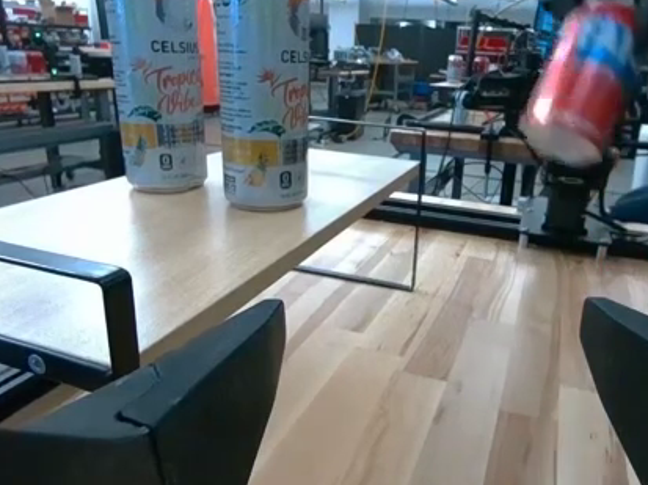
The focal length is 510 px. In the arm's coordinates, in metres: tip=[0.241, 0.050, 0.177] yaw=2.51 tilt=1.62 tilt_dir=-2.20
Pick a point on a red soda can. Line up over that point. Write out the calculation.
Red soda can: at (571, 115)
Where the gripper would land: below the image
Gap right in the image ≈ 0.123 m
Gap up in the image ≈ 0.297 m
Image right, in the arm's axes = (cos(yaw), sin(yaw)) = (cos(2.51), sin(2.51)) = (-0.807, 0.590)
Image up, in the arm's axes = (-sin(yaw), cos(yaw)) = (-0.590, -0.807)
Move = gap right · image right + gap up · image up = 0.123 · (-0.807, 0.590) + 0.297 · (-0.590, -0.807) = (-0.274, -0.167) m
Target = tip + move = (0.241, 0.050) + (-0.274, -0.167) = (-0.033, -0.117) m
Distance to move = √((-0.274)² + (-0.167)²) = 0.321 m
Lined up before moving (within 0.02 m)? 0.321 ≥ 0.02, so no
